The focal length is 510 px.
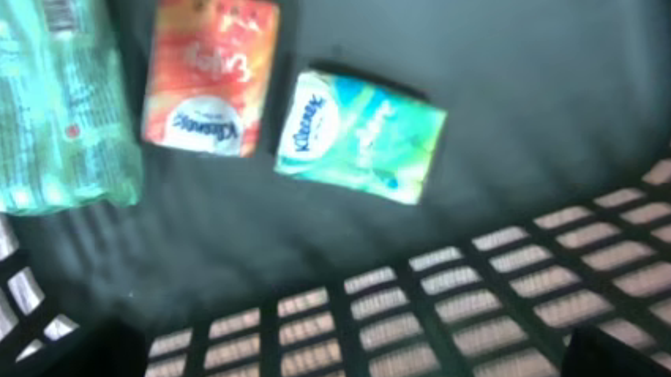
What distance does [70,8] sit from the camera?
0.229m

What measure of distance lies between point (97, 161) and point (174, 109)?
0.042 meters

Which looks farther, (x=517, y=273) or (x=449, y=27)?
(x=449, y=27)

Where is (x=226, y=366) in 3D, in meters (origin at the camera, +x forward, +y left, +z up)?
(0.235, 0.049, -0.080)

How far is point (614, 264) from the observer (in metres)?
0.221

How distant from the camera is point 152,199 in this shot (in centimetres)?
27.2

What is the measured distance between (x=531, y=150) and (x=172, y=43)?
0.640ft

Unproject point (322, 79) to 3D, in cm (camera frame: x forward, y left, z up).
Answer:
(24.1, 0.6, 5.1)

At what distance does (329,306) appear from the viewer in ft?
0.842

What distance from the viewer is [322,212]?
281mm

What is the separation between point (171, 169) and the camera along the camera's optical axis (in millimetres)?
268

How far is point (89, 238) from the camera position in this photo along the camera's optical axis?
0.897 ft

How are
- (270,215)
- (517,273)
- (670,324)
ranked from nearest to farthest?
(670,324) < (517,273) < (270,215)

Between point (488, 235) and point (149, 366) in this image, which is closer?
point (149, 366)

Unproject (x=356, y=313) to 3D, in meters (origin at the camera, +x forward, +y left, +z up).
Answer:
(0.244, -0.010, -0.058)

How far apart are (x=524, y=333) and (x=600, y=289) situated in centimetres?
4.0

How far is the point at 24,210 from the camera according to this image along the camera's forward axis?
23.2cm

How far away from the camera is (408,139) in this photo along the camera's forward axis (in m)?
0.252

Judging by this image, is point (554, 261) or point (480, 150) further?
point (480, 150)

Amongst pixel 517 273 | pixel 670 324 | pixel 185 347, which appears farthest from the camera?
pixel 185 347

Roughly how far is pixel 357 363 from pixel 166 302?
0.123 m

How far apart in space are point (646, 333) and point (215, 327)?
0.638 feet

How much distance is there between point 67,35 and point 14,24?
0.072ft
